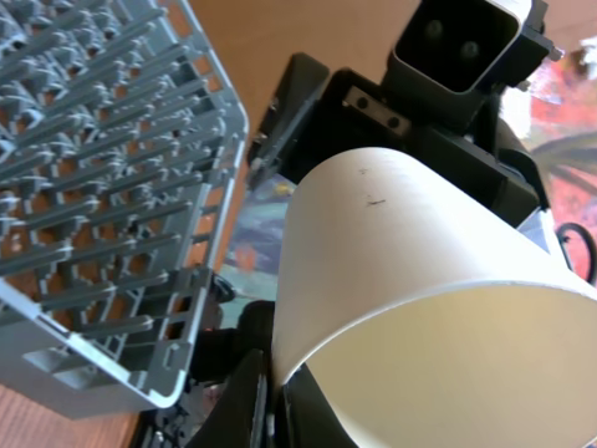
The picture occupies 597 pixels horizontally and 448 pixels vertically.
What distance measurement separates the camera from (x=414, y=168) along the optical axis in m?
0.136

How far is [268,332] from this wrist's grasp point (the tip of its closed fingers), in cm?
35.2

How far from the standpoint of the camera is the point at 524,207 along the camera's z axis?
0.197 metres

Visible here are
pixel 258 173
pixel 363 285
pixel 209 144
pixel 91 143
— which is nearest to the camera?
pixel 363 285

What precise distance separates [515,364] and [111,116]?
18.16 inches

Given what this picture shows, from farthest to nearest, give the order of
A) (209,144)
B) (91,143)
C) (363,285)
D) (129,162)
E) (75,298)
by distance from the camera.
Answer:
(209,144), (129,162), (91,143), (75,298), (363,285)

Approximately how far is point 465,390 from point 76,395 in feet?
1.052

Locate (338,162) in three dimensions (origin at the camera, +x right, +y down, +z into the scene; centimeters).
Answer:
(1.4, -2.2, 14.6)

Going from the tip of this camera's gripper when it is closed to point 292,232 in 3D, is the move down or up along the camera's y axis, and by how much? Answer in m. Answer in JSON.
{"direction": "up", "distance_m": 0.032}

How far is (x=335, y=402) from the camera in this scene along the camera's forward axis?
0.125m

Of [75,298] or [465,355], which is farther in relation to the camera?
[75,298]

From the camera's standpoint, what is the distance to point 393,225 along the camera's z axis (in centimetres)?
9.6

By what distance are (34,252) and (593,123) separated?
3.460 feet

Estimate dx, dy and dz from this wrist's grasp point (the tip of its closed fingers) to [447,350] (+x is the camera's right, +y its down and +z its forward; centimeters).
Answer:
(5.5, 0.7, 4.0)

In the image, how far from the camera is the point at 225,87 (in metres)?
0.636

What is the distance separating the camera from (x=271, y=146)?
0.168 metres

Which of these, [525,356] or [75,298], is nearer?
[525,356]

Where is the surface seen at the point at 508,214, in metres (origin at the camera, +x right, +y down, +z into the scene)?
(0.097, -0.004, 0.193)

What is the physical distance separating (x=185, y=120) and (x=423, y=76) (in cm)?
36.6

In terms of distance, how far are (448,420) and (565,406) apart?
0.101 feet

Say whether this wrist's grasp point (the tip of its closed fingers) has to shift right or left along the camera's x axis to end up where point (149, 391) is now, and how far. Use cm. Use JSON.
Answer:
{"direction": "left", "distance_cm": 11.8}

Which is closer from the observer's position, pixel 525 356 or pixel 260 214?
pixel 525 356

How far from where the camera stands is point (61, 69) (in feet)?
1.391

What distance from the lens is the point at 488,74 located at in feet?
0.611

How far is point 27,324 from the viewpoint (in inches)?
9.74

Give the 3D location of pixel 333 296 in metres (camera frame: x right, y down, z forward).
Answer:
(0.007, 0.015, 0.082)

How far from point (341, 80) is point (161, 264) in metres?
0.334
